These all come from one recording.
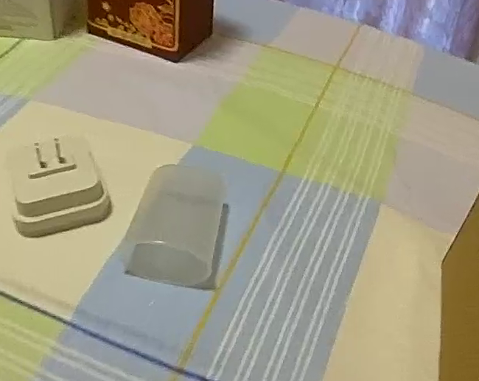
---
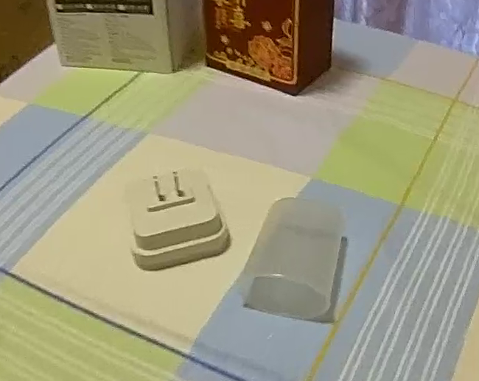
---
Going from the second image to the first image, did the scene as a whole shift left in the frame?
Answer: Yes.
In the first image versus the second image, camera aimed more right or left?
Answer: Right.
